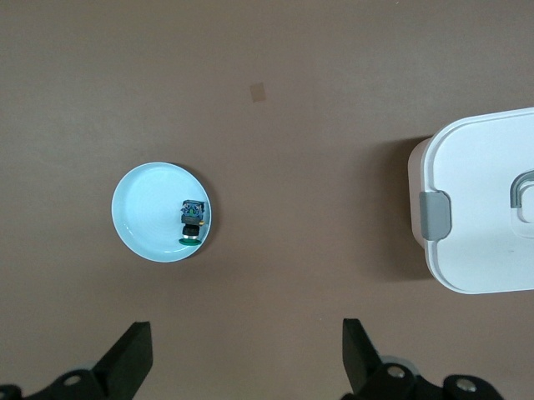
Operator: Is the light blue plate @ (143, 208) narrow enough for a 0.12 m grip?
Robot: no
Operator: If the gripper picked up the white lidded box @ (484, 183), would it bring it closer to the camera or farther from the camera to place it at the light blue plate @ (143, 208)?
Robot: farther
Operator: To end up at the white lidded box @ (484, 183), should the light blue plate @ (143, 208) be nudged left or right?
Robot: right
